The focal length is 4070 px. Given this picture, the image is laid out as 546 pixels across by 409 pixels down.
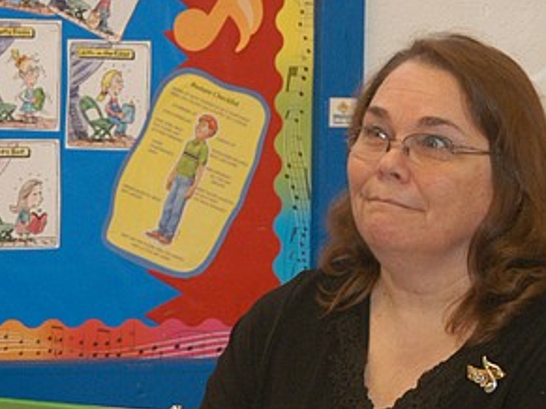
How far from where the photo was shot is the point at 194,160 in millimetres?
6140

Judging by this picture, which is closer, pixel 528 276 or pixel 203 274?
pixel 528 276

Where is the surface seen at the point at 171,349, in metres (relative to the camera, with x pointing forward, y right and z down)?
(6.15, -0.15, 0.22)

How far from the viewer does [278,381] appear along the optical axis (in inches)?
176

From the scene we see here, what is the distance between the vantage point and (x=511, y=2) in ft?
21.0

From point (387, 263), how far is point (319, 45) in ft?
5.98

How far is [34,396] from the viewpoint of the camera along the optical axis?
6.03 m

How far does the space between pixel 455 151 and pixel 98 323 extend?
185cm

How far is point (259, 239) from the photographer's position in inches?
245

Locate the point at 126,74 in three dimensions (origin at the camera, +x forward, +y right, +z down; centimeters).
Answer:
(605, -22, -19)

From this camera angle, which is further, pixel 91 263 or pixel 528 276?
pixel 91 263

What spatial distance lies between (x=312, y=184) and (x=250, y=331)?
5.49ft

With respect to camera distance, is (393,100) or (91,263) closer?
(393,100)

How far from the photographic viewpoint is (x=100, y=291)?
6086 millimetres

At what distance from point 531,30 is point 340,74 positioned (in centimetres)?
38

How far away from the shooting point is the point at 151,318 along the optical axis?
613 centimetres

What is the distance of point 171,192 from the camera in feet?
20.1

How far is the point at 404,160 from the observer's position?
4.28m

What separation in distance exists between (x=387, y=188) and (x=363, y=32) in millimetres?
1946

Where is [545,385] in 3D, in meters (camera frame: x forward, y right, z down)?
(4.06, 0.27, 0.18)

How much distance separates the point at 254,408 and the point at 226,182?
5.50ft
